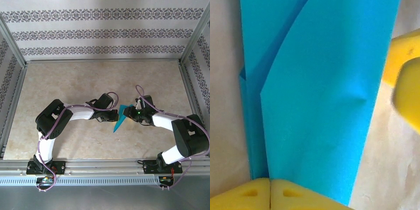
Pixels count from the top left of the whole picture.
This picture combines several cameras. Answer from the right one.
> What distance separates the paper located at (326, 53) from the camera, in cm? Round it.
The depth is 10 centimetres.
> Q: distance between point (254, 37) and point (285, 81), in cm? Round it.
Just about 2 centimetres.
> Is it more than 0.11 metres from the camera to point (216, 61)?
no
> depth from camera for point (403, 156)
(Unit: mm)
Roughly 165 millimetres.
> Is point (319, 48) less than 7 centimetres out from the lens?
no
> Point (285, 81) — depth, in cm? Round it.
About 9 centimetres.
